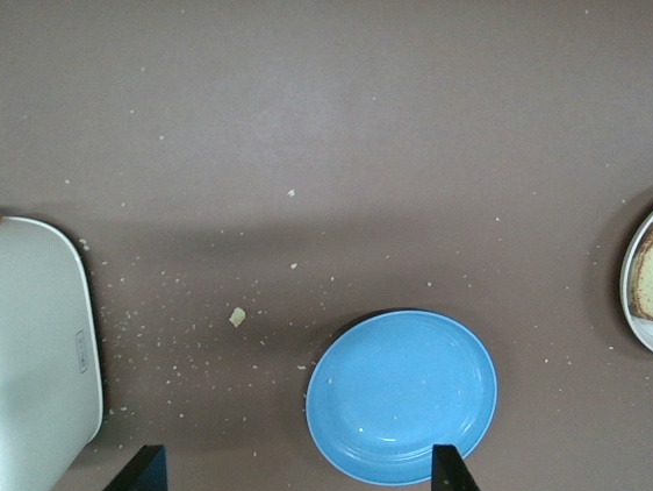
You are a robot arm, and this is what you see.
Query: To put the toaster dead centre, is aiming the camera a bit more to the right the correct fix?
Result: no
Query: Suppose you trimmed away the left half of the picture. Would most of the toaster remain?
Result: no
